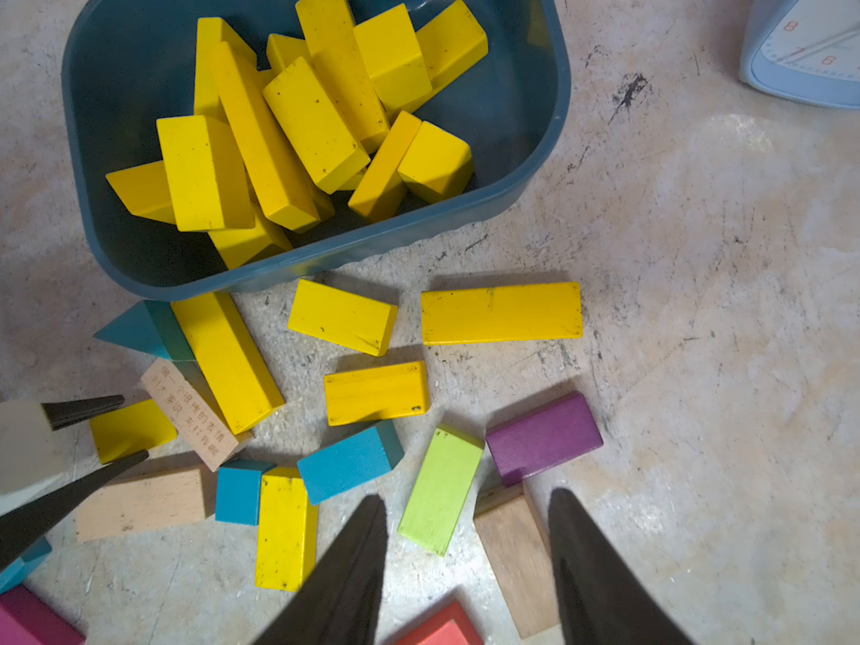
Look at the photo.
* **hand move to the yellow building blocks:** left by 8.1 centimeters, then up by 8.9 centimeters, then forward by 14.8 centimeters
